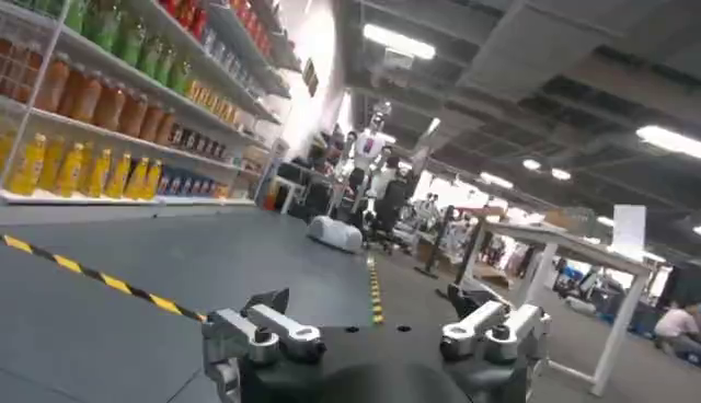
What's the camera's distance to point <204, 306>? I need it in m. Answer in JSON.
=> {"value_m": 1.241}
